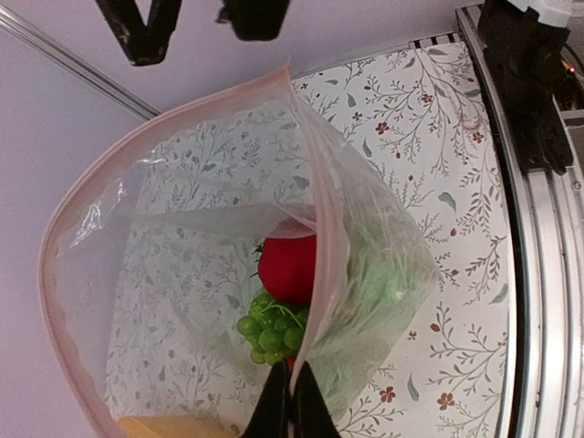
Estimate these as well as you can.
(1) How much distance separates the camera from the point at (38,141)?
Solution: 49 centimeters
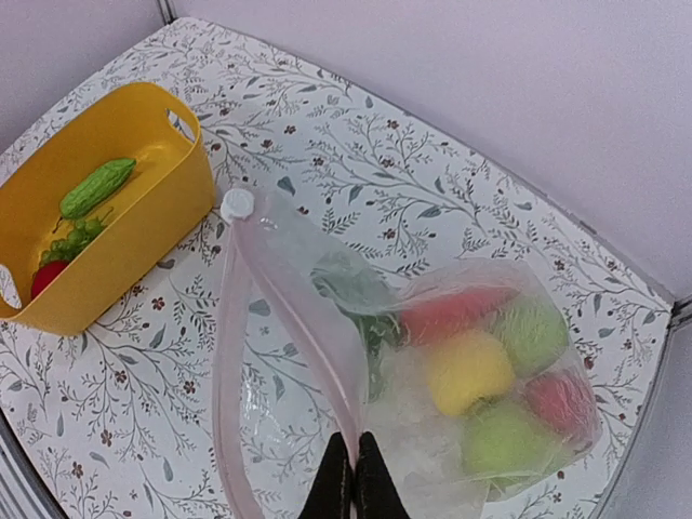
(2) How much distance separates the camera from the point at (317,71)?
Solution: 56 centimeters
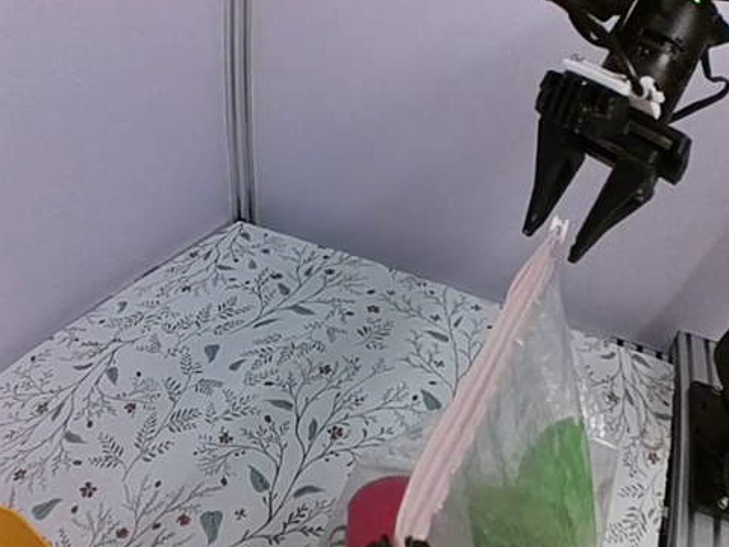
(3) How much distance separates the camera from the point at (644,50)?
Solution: 27 centimeters
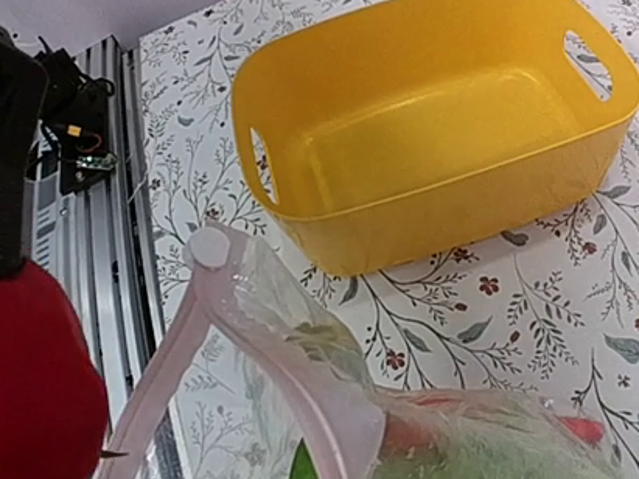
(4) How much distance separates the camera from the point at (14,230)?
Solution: 9 centimeters
